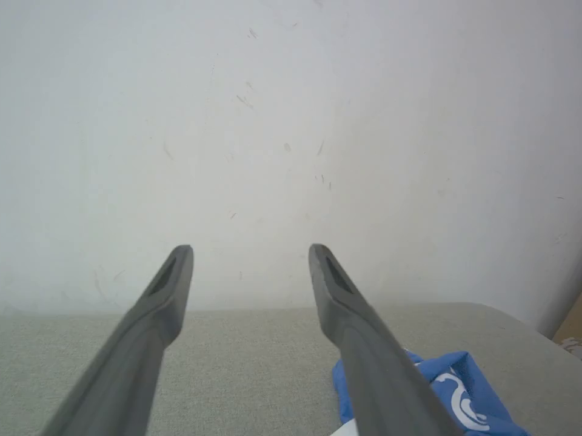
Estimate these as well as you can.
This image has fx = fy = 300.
Where along the depth axis is the spot at (198, 221), counting from the camera? Answer in mm.

522

For the spot at (257, 88) and the spot at (393, 220), whose distance to the camera is larger?

spot at (393, 220)

the spot at (348, 195) vs the spot at (124, 39), which is further away

spot at (348, 195)

